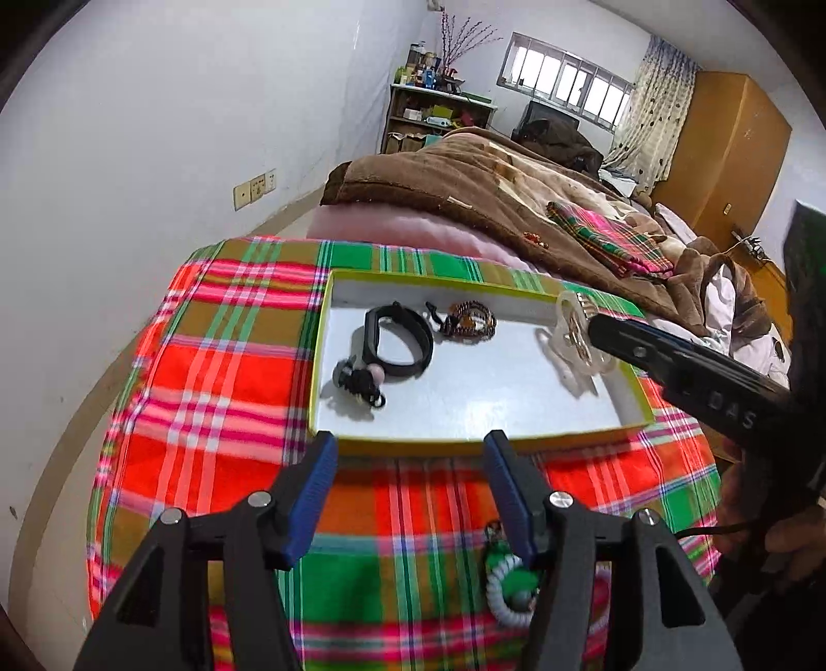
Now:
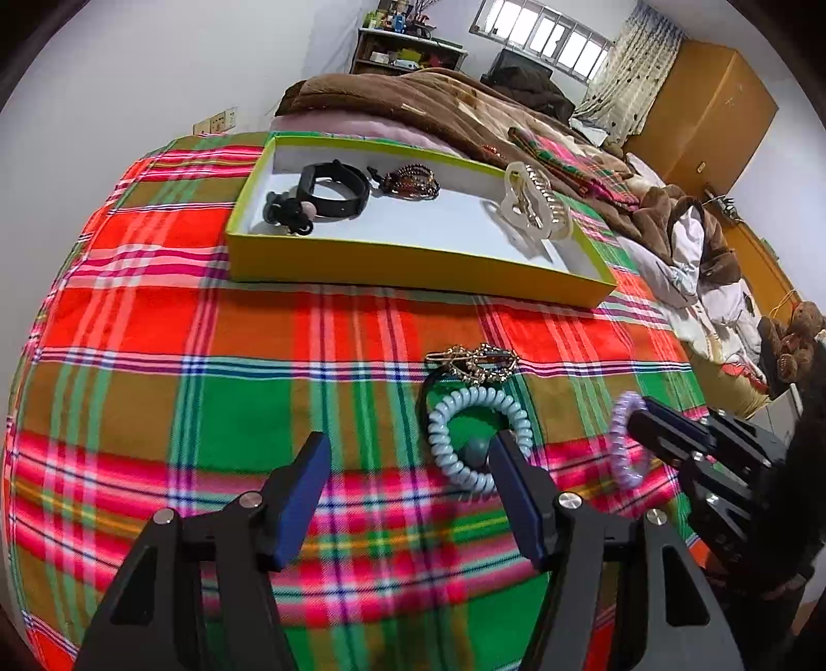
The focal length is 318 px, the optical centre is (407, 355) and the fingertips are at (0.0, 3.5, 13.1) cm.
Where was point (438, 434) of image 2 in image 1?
[493, 592]
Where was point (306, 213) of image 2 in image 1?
[376, 380]
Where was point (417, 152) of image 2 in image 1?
[473, 284]
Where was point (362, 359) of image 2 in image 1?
[434, 532]
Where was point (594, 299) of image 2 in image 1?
[633, 432]
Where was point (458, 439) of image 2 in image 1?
[508, 590]
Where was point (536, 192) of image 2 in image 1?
[585, 321]
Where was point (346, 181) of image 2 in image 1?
[408, 326]
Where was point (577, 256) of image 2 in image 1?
[622, 388]
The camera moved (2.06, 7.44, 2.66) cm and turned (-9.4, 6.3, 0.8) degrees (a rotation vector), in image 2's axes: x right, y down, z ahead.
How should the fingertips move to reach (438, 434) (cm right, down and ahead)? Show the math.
Match in image 1: (493, 592)
Lens distortion: too large to triangulate
Estimated depth ≈ 13.5 cm
Right of the camera = (x - centre x) * depth / focal length = (438 - 407) * 13.5 / 318 = 1.3 cm
Down from the camera = (y - centre y) * depth / focal length = (434 - 355) * 13.5 / 318 = 3.4 cm
From the fingertips = (right, down, depth) - fingertips = (1.3, 3.4, 13.5) - (0.0, 3.5, 13.1) = (1.3, -0.1, 0.4) cm
If I closed now, would that point be between the fingertips? yes
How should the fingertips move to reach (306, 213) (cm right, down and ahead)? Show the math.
Match in image 1: (376, 380)
Lens distortion: too large to triangulate
Estimated depth ≈ 18.4 cm
Right of the camera ≈ -6.5 cm
Down from the camera ≈ -9.1 cm
From the fingertips = (right, down, depth) - fingertips = (-6.5, -9.1, 18.4) - (0.0, 3.5, 13.1) = (-6.5, -12.6, 5.3) cm
If I closed now, would that point be between the fingertips? no
